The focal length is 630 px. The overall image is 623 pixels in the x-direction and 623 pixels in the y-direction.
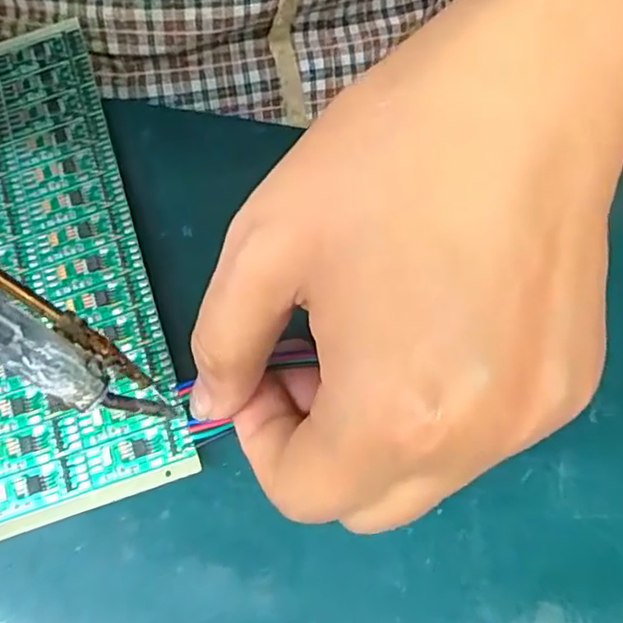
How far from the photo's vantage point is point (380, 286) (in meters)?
0.120

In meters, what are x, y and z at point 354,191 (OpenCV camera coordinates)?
(0.009, -0.024, 0.125)

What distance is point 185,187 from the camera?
212 mm

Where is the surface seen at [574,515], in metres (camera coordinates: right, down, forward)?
(0.077, 0.059, 0.184)

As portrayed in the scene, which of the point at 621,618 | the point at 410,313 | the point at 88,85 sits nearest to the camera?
the point at 410,313

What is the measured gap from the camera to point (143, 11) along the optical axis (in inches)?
8.77

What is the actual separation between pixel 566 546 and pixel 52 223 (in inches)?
7.33

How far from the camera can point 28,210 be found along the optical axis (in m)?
0.205

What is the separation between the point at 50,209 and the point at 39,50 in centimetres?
6.2

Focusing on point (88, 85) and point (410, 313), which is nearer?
point (410, 313)

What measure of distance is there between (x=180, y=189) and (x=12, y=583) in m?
0.130

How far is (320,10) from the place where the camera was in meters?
0.247

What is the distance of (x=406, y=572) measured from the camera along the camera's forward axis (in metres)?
0.180

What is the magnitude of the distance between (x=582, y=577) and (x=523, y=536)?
0.063 ft

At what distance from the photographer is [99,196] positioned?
20.3 cm

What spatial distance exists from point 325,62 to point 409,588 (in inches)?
7.85

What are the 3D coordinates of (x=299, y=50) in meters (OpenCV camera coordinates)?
(-0.005, -0.108, 0.256)

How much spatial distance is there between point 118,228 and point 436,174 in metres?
0.116

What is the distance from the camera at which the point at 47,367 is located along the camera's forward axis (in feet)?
0.485

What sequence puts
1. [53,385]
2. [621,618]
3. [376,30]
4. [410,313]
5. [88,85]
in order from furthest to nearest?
[376,30]
[88,85]
[621,618]
[53,385]
[410,313]

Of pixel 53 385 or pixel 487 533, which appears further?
pixel 487 533

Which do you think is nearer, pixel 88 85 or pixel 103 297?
pixel 103 297

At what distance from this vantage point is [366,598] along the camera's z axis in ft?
0.583
